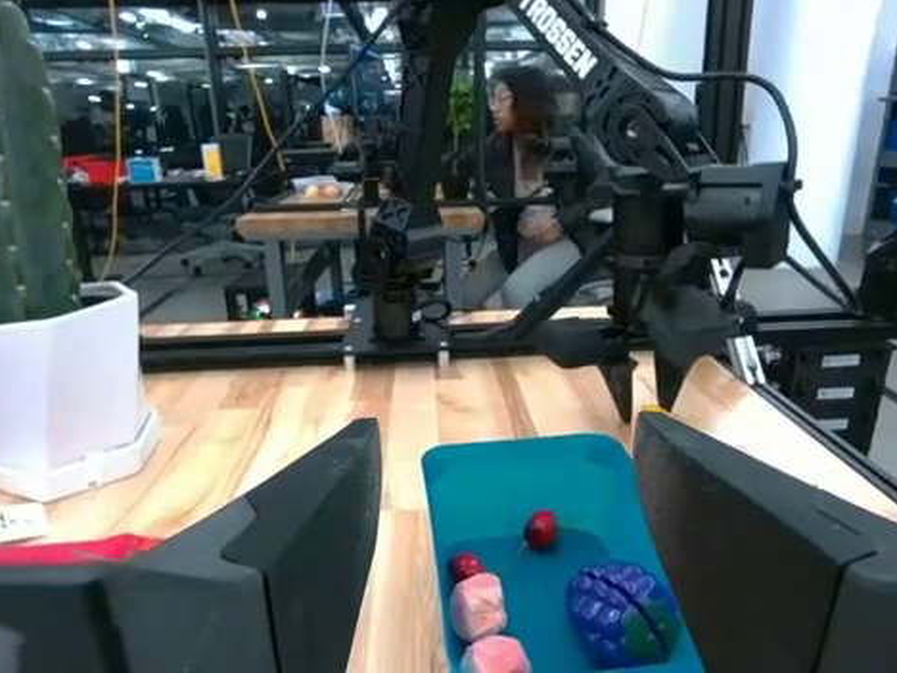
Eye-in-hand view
Q: Compared with the spot now at the image centre, does the red cloth at pixel (110, 545) slip out of the picture earlier or later when the camera turns left?
A: later
Q: Where should a robot be, right or left of the red cloth at pixel (110, 545), to push it away from the side edge of the picture it's nearest?
A: left
